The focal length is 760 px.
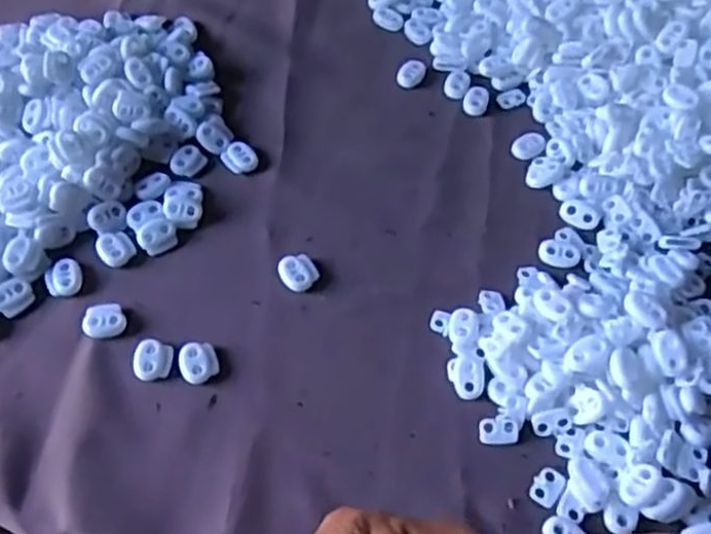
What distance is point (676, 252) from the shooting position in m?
0.444

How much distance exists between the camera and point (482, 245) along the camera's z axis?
44.4 centimetres

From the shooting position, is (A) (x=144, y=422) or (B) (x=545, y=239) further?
(B) (x=545, y=239)

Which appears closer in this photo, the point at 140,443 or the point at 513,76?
the point at 140,443

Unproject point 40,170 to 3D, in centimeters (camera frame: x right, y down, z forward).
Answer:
(-18.2, -5.6, 42.9)

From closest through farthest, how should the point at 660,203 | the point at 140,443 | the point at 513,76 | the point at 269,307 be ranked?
the point at 140,443
the point at 269,307
the point at 660,203
the point at 513,76

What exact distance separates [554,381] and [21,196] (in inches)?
11.95

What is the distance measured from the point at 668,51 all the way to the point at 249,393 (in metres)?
0.333

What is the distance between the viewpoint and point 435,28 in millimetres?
529

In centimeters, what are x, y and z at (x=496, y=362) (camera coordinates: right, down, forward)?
(7.1, 4.9, 39.4)

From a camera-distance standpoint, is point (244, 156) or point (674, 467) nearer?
point (674, 467)

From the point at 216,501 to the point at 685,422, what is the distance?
9.02 inches

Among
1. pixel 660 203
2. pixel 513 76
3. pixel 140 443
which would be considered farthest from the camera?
pixel 513 76

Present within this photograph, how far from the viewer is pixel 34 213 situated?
1.366ft

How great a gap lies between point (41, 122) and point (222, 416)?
212 mm

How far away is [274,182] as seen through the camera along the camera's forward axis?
45.7 centimetres

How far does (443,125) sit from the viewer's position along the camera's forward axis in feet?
1.609

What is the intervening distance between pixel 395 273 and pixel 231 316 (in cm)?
9.4

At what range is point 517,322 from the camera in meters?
0.399

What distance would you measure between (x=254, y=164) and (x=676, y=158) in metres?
0.247

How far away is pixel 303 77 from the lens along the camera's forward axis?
502 mm

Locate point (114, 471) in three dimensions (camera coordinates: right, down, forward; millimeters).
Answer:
(-116, 99, 361)

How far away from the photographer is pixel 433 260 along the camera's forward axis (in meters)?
0.436
